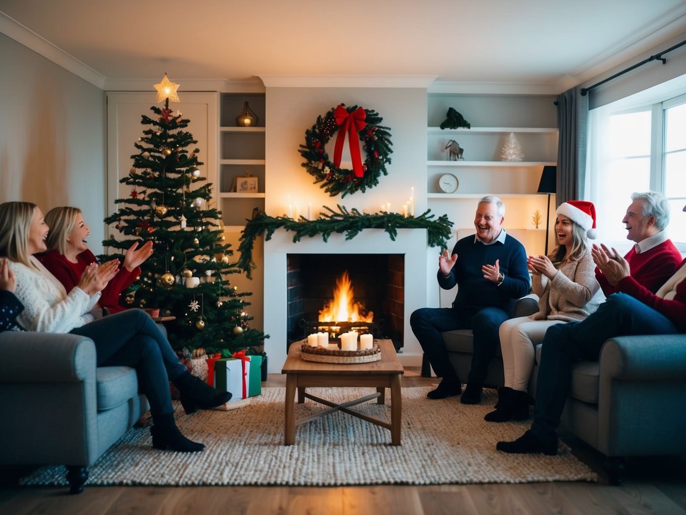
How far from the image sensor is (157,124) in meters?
3.99

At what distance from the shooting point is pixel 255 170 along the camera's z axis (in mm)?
5503

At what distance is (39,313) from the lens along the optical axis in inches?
95.9

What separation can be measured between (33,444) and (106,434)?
274 mm

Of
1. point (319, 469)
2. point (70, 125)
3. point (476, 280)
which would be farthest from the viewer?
point (70, 125)

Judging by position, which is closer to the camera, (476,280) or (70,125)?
(476,280)

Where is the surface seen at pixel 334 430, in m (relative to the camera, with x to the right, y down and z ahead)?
(-0.04, 0.90, 3.13)

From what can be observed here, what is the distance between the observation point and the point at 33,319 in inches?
95.9

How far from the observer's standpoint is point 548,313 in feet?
11.2

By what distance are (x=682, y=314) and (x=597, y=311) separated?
0.33 metres

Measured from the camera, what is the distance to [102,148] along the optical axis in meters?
5.21

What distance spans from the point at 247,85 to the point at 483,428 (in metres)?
3.54

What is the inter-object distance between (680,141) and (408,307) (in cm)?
236

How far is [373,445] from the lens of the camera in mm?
2912

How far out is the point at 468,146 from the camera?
18.1 ft

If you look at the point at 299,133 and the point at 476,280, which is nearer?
the point at 476,280

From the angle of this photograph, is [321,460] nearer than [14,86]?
Yes

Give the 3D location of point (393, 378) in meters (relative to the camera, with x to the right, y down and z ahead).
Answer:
(0.24, 0.57, 2.83)

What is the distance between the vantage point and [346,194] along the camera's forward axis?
508 centimetres

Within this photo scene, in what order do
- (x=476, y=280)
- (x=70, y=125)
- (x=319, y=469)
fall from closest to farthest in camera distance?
(x=319, y=469) < (x=476, y=280) < (x=70, y=125)

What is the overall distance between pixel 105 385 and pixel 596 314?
209 centimetres

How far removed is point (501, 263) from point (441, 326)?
57cm

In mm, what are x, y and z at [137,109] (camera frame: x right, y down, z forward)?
(-1776, -1278, 5226)
